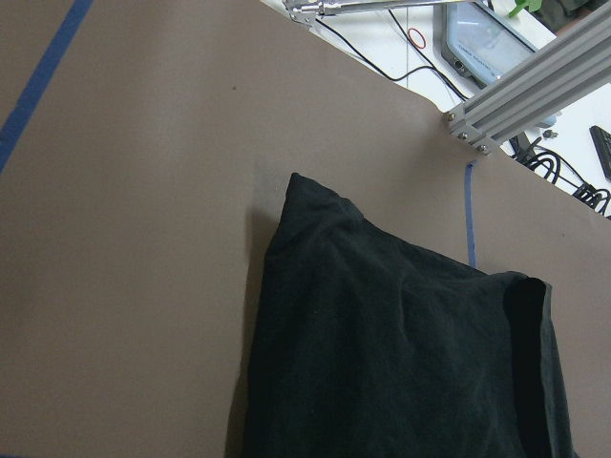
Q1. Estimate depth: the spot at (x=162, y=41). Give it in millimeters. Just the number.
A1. 341

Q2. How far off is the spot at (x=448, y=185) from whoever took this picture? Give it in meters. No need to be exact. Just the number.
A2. 0.48

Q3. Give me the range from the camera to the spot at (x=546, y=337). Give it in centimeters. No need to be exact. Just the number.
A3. 42

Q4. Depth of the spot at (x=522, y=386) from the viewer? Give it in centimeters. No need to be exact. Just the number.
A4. 40

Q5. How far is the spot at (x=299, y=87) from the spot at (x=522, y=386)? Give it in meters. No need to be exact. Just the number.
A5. 0.34

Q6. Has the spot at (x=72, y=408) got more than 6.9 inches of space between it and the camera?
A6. yes

